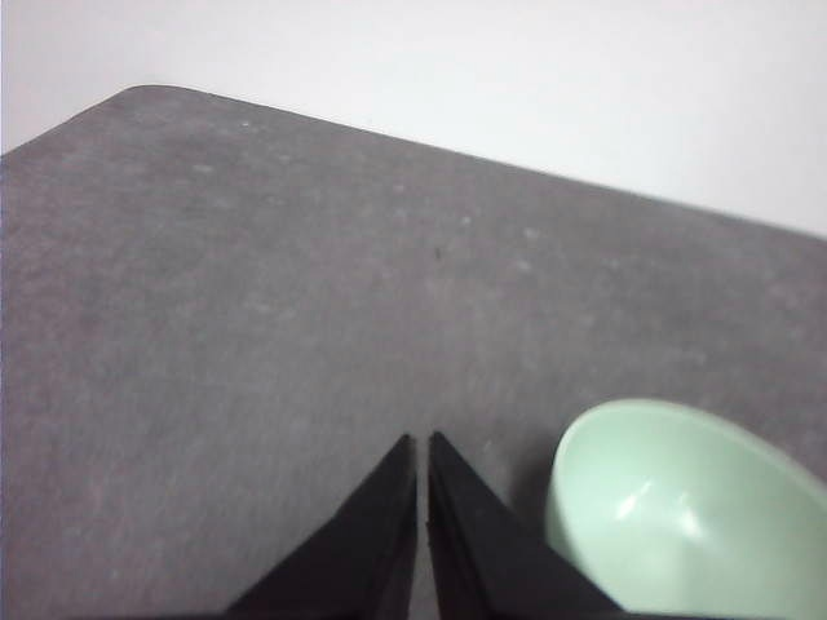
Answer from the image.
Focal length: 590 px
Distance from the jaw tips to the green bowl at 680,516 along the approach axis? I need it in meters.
0.133 meters

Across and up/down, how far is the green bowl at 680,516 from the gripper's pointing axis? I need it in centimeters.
right 12.6 centimeters, then down 12.7 centimeters

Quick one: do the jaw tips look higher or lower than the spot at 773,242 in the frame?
lower

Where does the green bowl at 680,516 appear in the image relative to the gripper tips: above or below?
below

